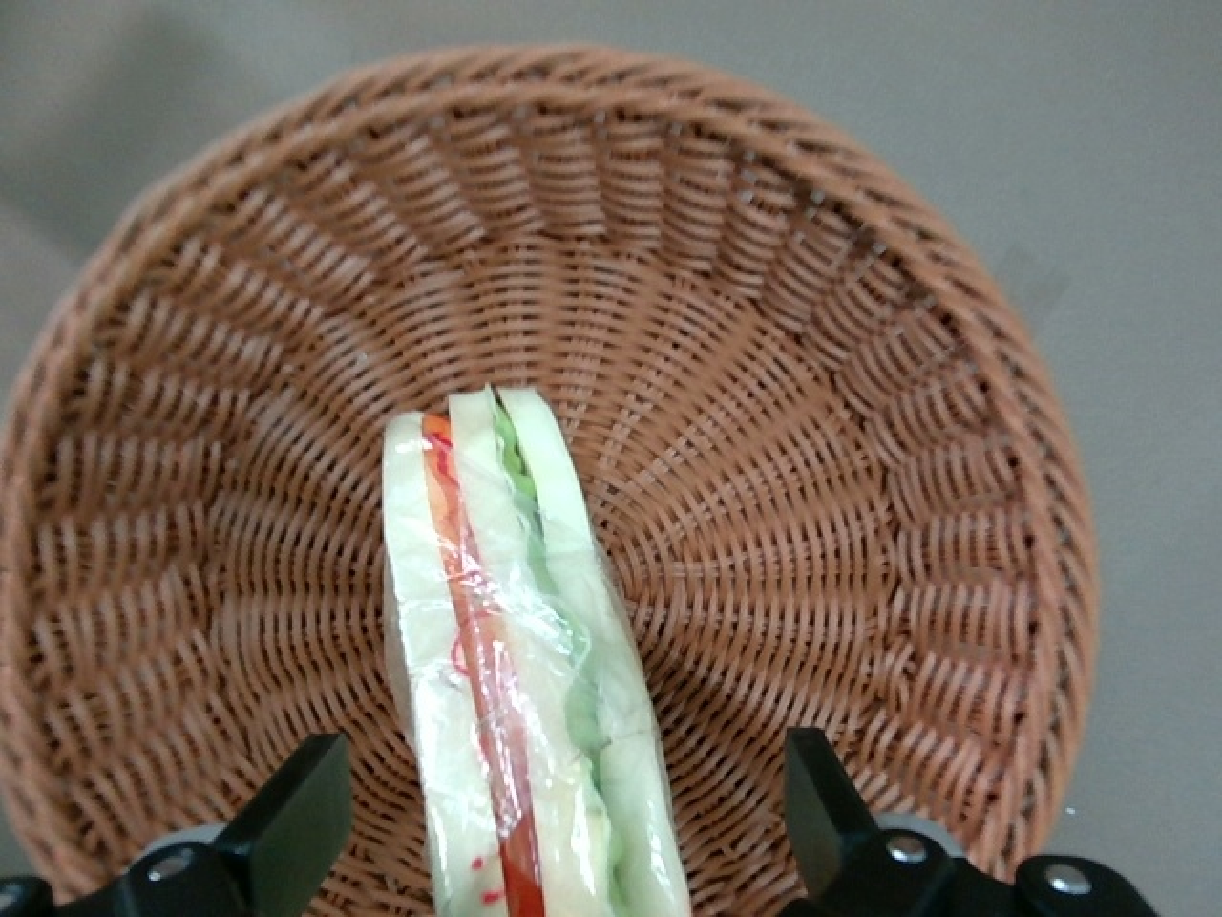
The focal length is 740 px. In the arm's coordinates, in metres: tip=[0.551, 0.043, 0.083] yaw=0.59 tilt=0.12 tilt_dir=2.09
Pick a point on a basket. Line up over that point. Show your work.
Basket: pixel (799, 392)
Spot straight below the gripper: (561, 706)
Gap right in the image ≈ 0.071 m
Gap up in the image ≈ 0.073 m
Image right, in the arm's axes = (cos(yaw), sin(yaw)) = (cos(0.59), sin(0.59)) = (0.831, 0.556)
Image up, in the arm's axes = (-sin(yaw), cos(yaw)) = (-0.556, 0.831)
Move = gap right × image right + gap up × image up = 0.071 × (0.831, 0.556) + 0.073 × (-0.556, 0.831) = (0.018, 0.100) m
New position = tip + move = (0.551, 0.043) + (0.018, 0.100) = (0.569, 0.143) m
Length of the move = √(0.018² + 0.100²) = 0.102 m
Lined up already (within 0.02 m)? 0.102 ≥ 0.02, so no
